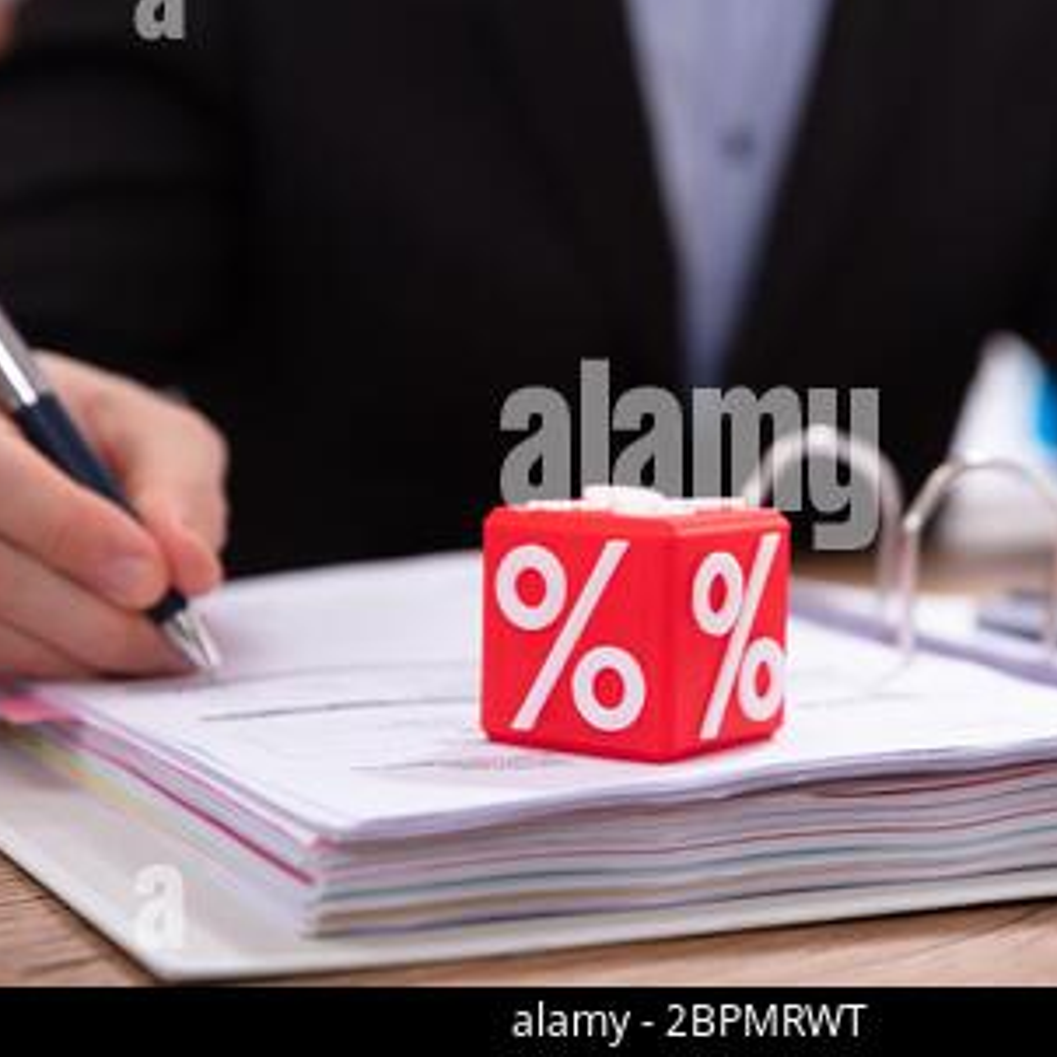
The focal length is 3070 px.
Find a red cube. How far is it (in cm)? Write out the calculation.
Location: (635, 624)
Edges: (484, 628), (785, 621)
Size in the image = √((785 − 484)² + (628 − 621)²) = 301 px
Real size ≈ 6.3 cm
Distance = focal length × real size ÷ size in the image = 3070 × 6.3 ÷ 301 = 64.3 cm
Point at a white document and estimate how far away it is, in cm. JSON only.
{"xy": [579, 831], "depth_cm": 62.0}
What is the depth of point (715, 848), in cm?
63.3
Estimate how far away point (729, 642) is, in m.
0.650
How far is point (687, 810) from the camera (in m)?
0.630
